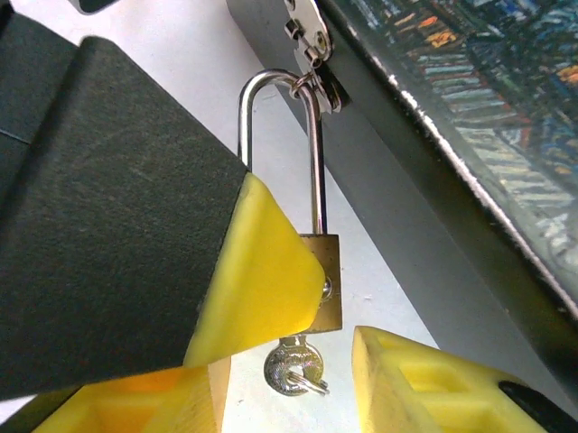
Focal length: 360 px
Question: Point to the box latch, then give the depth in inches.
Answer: (312, 41), 3.6 inches

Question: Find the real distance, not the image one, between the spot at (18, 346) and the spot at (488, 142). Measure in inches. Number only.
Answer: 3.1

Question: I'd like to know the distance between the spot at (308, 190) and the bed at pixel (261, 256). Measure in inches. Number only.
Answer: Not found

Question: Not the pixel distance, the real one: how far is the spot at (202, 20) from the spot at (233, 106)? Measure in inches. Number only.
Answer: 2.5

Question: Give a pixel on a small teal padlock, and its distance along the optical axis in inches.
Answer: Small teal padlock not visible

